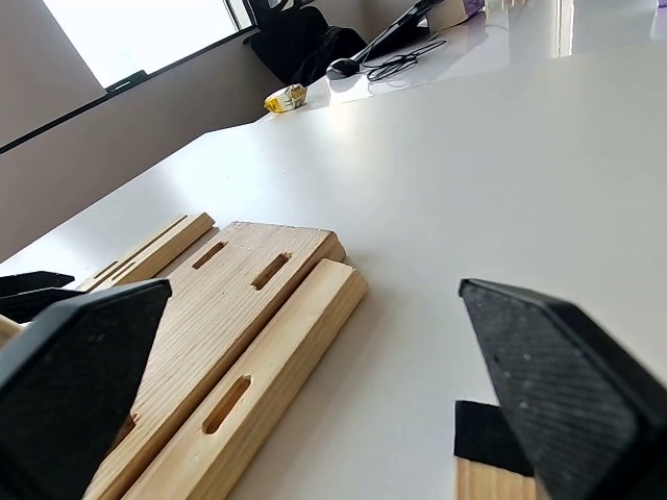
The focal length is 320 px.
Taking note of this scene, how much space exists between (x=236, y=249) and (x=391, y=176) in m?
0.17

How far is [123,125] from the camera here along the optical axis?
4.300 ft

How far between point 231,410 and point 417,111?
418 millimetres

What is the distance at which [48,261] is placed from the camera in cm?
54.2

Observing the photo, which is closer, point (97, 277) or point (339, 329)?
point (339, 329)

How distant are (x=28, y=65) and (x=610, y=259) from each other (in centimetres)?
168.3

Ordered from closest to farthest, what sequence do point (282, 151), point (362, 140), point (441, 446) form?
point (441, 446) → point (362, 140) → point (282, 151)

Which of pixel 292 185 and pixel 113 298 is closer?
pixel 113 298

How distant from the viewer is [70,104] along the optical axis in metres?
1.20

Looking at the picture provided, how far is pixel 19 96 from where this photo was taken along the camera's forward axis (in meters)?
1.10

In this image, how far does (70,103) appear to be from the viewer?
120.2cm

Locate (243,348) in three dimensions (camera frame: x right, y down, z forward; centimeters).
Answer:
(-4.7, 4.8, 18.9)

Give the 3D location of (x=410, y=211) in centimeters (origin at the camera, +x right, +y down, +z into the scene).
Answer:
(7.1, -4.6, 25.6)

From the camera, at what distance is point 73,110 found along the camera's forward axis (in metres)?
1.21

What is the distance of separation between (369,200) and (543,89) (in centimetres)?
22.8

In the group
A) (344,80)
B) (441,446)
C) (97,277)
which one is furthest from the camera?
(344,80)

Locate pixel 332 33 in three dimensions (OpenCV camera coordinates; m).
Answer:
(0.053, -1.177, 1.585)

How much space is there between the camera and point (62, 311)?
2.46 inches

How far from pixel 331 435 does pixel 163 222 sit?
43.3 cm

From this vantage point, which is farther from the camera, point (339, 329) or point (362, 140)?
point (362, 140)

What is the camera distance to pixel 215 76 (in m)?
1.52

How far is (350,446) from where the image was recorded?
0.458 ft

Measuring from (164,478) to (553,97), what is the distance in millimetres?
431
